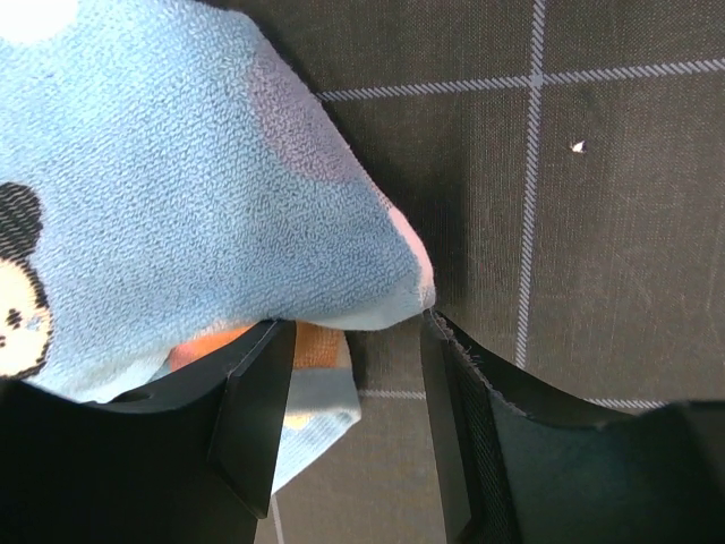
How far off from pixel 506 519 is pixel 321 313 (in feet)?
0.266

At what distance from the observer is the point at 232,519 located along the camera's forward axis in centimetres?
8.5

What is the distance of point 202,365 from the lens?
0.093m

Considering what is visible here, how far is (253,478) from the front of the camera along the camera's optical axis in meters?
0.097

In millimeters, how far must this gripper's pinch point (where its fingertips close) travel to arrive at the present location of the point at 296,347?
22

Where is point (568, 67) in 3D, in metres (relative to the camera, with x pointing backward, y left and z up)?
(-0.125, -0.058, 0.058)

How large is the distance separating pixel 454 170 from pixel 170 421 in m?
0.112

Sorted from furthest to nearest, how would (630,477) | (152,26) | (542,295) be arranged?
(542,295)
(152,26)
(630,477)

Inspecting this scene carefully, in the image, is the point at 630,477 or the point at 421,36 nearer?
the point at 630,477

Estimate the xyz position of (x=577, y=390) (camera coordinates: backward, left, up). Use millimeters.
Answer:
(-157, -76, -42)

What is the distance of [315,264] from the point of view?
0.133m

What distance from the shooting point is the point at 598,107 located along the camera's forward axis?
12.7cm

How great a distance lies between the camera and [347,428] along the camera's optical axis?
17.3 centimetres

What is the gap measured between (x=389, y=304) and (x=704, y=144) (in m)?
0.101

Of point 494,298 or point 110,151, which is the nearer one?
point 110,151

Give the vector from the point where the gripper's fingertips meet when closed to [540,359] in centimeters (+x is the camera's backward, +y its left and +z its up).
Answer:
(-0.6, -6.5, -1.3)

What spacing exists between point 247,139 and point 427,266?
64 millimetres

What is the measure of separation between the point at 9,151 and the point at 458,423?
0.147 metres

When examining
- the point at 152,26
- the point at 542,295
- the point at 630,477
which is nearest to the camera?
the point at 630,477

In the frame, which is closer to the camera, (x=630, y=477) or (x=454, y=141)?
(x=630, y=477)

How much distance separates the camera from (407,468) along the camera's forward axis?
0.182 meters

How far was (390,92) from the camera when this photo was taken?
0.444 feet

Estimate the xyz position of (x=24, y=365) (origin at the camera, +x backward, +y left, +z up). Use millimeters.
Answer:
(-138, 107, -29)

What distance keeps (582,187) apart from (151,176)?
0.423 feet

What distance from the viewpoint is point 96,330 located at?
0.138 metres

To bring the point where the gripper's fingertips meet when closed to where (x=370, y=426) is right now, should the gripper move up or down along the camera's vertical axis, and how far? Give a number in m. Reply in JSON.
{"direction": "down", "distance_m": 0.045}

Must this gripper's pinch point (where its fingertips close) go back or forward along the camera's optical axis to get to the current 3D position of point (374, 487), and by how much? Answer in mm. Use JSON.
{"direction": "forward", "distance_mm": 40}
